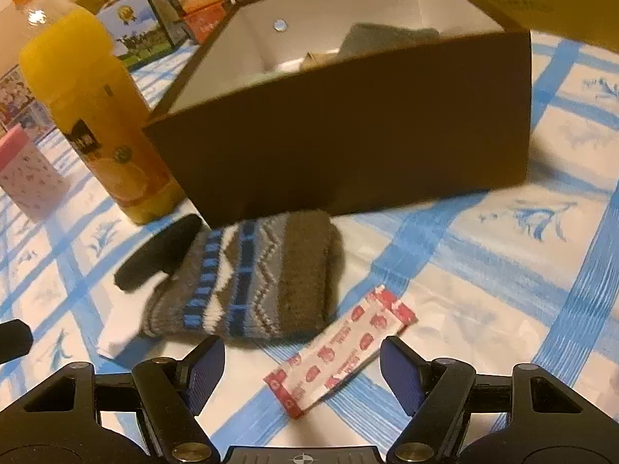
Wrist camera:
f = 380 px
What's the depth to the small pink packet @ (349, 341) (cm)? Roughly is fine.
roughly 21 centimetres
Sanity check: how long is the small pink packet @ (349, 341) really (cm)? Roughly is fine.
roughly 9 centimetres
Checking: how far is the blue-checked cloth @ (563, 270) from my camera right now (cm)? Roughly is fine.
roughly 18 centimetres
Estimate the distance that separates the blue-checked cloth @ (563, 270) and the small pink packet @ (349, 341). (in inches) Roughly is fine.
roughly 5 inches
